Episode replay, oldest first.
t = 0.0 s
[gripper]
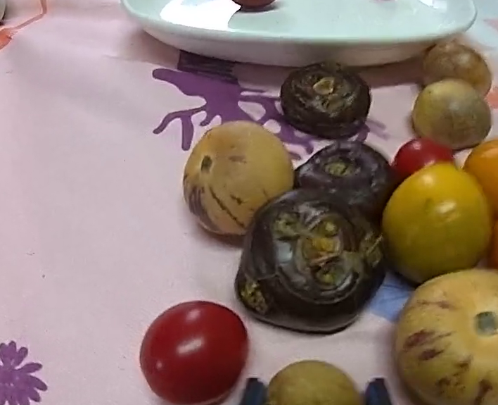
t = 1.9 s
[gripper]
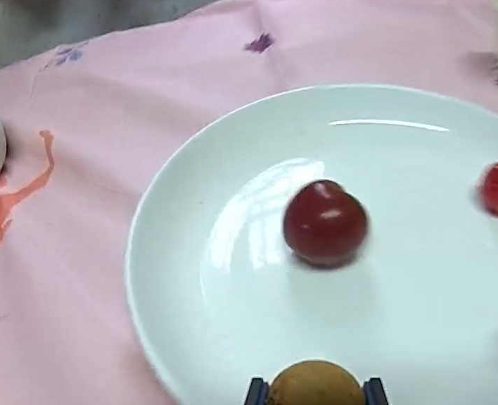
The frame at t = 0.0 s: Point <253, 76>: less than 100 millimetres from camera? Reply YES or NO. NO
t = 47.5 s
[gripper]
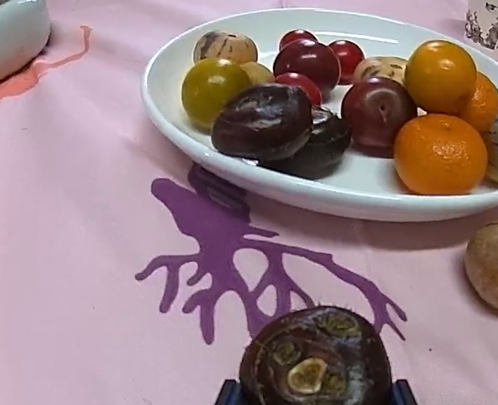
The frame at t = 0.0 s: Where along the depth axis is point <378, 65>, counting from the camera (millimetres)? 247
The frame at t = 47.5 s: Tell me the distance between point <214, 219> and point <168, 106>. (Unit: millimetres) 82
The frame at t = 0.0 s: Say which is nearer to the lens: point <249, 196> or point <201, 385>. point <201, 385>
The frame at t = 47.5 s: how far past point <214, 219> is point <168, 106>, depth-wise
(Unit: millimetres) 45
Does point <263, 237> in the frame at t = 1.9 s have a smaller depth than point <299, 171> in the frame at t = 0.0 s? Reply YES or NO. NO
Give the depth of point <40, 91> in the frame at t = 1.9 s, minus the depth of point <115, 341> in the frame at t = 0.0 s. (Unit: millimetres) 260
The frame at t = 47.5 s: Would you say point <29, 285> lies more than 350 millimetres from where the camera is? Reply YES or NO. NO
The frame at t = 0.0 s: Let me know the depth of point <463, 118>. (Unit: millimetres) 185
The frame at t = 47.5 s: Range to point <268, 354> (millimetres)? 110
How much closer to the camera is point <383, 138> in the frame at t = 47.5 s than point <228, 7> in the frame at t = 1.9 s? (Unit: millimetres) 270
